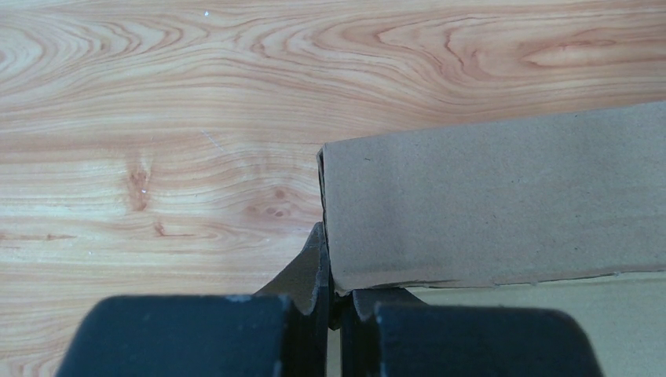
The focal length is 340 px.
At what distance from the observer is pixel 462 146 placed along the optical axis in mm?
95

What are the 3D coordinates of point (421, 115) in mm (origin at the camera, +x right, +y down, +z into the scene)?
(47, -43, 192)

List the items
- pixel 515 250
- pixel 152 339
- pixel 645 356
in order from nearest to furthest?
pixel 152 339 < pixel 515 250 < pixel 645 356

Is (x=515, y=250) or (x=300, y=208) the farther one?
(x=300, y=208)

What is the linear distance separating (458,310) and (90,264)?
9.64 inches

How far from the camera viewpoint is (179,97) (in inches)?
8.37

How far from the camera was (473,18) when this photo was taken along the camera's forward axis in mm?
194

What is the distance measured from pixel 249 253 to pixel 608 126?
6.78 inches

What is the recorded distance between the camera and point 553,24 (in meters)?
0.19

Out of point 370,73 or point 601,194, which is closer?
point 601,194

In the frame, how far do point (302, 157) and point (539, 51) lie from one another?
0.14m

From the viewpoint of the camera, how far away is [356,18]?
0.20 metres

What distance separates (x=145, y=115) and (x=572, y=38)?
0.26 m

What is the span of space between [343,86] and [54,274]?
215 mm

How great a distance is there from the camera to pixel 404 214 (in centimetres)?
9.0

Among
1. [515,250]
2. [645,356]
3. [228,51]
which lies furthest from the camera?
[228,51]

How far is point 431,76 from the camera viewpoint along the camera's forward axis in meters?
0.19

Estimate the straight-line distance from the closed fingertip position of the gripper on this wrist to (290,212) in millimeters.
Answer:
54

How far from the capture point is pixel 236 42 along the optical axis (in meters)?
0.21

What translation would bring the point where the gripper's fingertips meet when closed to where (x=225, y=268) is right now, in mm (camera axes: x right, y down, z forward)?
(-65, 27, 48)

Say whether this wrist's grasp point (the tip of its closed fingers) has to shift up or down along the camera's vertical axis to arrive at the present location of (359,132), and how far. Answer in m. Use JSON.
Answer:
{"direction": "up", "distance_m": 0.052}

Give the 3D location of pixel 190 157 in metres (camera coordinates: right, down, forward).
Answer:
(-0.091, -0.021, 0.207)

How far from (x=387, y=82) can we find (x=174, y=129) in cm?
13.4

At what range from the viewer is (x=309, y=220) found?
0.19m

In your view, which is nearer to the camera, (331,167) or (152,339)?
(152,339)

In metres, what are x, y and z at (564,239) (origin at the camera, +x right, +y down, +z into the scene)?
(0.054, 0.011, 0.081)

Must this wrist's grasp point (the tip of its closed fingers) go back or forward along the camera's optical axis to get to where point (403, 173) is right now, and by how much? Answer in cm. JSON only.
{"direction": "back", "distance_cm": 5.5}
